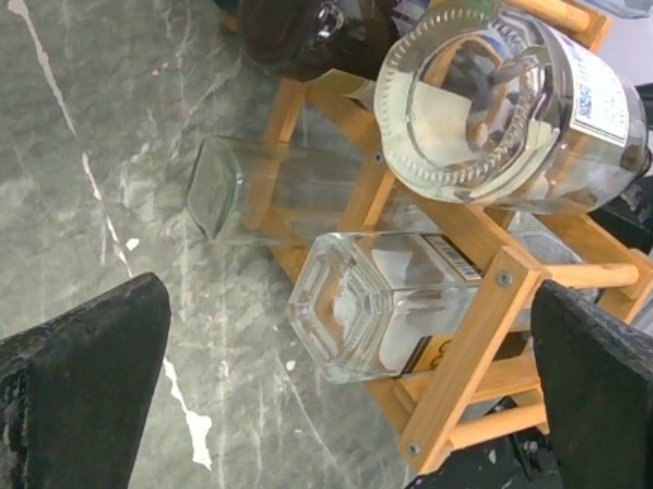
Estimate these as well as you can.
| pixel <114, 452> compared to pixel <177, 413>, nearer | Pixel <114, 452> |
| pixel <32, 353>/pixel <392, 470> closer to camera | Pixel <32, 353> |
| viewer distance to pixel <210, 258> | 0.454 m |
